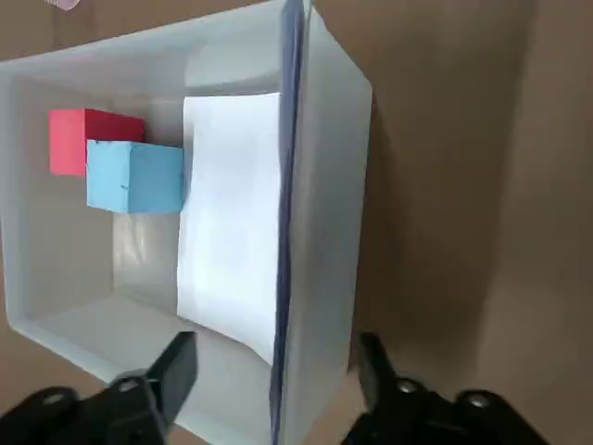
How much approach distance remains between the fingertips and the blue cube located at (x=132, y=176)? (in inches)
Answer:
Around 5.9in
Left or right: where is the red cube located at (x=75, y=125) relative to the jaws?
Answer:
Left
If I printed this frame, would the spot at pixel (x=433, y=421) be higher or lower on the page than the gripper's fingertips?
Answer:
Lower
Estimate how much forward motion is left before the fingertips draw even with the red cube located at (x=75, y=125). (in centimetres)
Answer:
Around 18.0cm
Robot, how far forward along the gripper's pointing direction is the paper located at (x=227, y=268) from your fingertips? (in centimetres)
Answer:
Around 16.8cm
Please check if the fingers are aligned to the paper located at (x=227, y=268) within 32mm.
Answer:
No
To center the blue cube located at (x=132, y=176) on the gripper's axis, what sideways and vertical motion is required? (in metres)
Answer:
Left: 0.131m, up: 0.074m
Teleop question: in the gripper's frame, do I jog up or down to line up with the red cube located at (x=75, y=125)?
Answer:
Up
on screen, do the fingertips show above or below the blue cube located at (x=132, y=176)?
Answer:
Below
